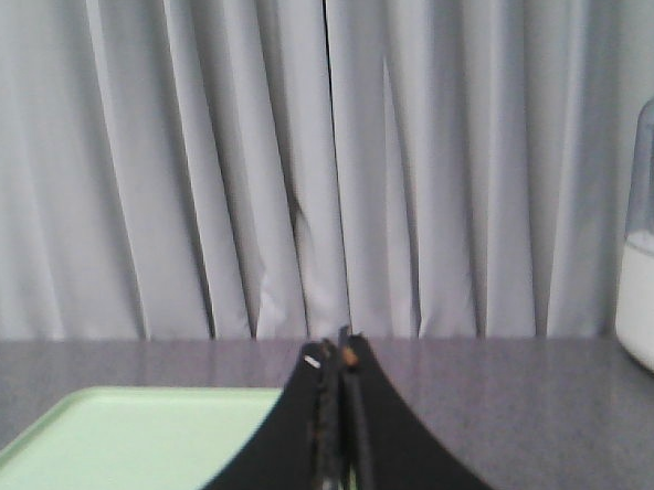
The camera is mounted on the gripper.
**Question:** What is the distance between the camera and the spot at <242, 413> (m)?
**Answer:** about 0.622 m

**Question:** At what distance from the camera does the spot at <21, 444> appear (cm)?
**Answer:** about 57.4 cm

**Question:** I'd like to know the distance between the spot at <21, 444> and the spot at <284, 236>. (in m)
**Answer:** about 0.416 m

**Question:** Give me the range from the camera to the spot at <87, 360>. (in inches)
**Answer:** about 31.3 in

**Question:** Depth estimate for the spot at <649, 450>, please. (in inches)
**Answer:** about 21.2 in

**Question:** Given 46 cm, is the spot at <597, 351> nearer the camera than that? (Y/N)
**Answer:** N

